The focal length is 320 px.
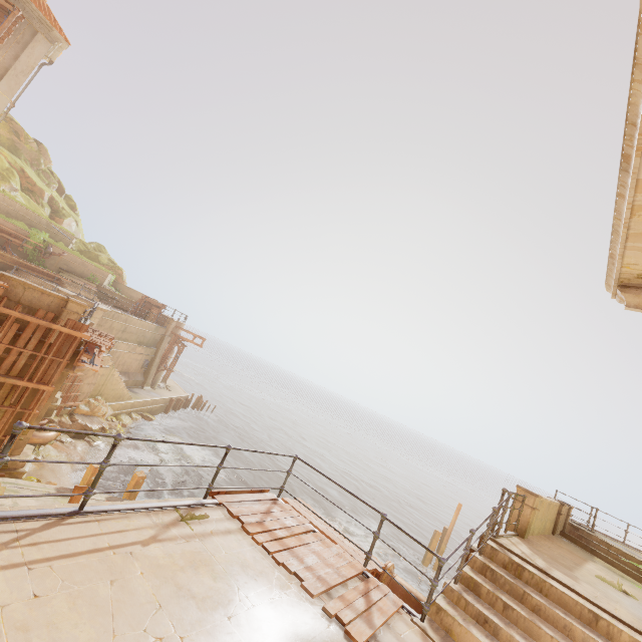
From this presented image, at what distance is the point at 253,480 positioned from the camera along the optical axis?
1072 inches

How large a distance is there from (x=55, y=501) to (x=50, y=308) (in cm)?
603

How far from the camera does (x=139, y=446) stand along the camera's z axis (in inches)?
875

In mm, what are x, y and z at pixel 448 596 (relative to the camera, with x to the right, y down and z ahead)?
(2185, 4705, 5484)

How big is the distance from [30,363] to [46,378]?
0.68 meters

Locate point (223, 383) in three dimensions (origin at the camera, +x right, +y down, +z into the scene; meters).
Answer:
(-23.77, 15.23, 78.00)

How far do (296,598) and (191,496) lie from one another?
18.9m

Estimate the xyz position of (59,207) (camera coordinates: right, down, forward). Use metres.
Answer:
(-27.04, -11.78, 33.22)

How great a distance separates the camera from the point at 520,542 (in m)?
7.86

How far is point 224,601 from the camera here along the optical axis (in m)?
3.64

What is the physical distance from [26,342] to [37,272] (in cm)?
1719

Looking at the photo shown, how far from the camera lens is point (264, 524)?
562 centimetres

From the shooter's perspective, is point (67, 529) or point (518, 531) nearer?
point (67, 529)

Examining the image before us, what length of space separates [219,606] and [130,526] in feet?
5.08

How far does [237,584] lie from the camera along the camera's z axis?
4.00m

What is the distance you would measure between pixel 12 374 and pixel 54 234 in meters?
22.9

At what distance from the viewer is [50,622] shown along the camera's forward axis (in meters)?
2.63

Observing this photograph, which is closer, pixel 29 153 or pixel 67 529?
pixel 67 529

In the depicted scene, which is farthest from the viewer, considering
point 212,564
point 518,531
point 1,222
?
point 1,222

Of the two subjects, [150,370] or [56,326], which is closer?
[56,326]

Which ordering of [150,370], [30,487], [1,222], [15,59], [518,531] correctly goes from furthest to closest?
[150,370] → [1,222] → [15,59] → [30,487] → [518,531]

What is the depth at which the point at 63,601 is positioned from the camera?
284 centimetres

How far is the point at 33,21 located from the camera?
16484 mm
